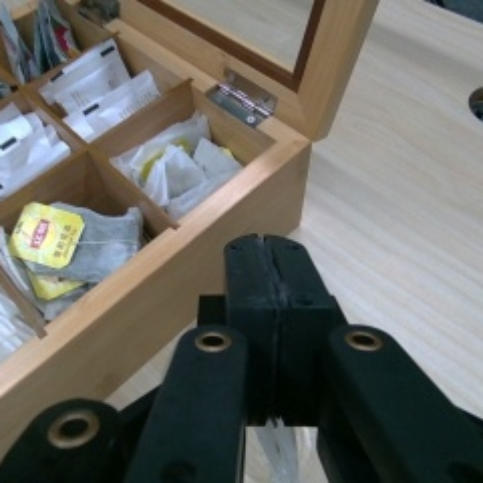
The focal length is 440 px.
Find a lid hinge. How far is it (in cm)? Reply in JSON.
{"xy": [240, 95], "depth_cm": 23.7}
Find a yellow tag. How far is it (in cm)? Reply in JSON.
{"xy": [49, 226], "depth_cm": 21.1}
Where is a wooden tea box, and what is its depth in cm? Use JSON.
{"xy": [89, 349], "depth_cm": 18.4}
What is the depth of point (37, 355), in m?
0.166
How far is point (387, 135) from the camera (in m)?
0.314
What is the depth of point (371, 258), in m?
0.263
